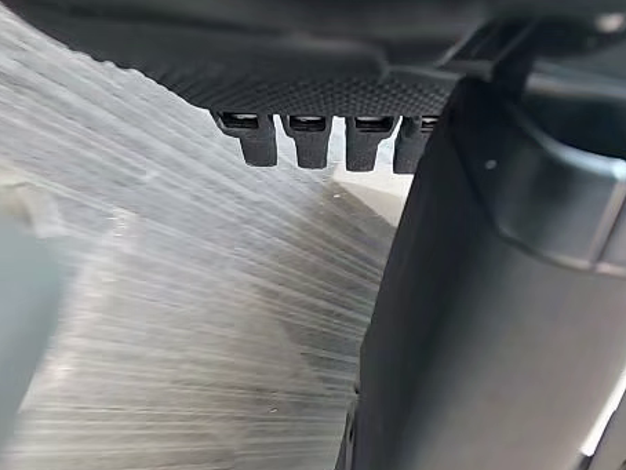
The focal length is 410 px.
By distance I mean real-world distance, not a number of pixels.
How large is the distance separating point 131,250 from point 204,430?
42.6 centimetres

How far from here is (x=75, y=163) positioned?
577 millimetres

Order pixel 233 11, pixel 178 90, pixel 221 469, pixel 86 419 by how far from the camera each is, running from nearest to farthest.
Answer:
pixel 233 11, pixel 178 90, pixel 86 419, pixel 221 469

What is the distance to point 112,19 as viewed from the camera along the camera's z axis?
1.89 inches

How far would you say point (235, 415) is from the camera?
89.6cm

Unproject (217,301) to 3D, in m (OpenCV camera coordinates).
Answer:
(-0.176, 0.121, 0.783)

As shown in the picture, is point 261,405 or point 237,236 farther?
point 261,405

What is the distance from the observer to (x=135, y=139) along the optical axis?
2.017 ft

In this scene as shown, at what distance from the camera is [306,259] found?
2.938 ft

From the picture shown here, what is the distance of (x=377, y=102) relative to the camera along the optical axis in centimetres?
6.9

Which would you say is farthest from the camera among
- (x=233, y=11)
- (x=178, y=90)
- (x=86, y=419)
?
(x=86, y=419)

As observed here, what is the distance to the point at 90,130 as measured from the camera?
1.892 ft

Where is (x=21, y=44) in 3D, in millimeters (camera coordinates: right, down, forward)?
(-340, -223, 508)

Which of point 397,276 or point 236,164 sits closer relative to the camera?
point 397,276

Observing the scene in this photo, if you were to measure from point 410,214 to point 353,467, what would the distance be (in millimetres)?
47

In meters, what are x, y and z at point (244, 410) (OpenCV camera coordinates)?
(-0.146, 0.377, 0.909)

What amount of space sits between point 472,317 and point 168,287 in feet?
2.356

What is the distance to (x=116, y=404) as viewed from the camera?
718mm

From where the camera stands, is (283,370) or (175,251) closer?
(175,251)

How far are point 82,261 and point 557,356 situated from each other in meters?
0.675

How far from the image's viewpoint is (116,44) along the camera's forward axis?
0.054 metres

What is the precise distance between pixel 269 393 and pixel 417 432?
95.4 cm
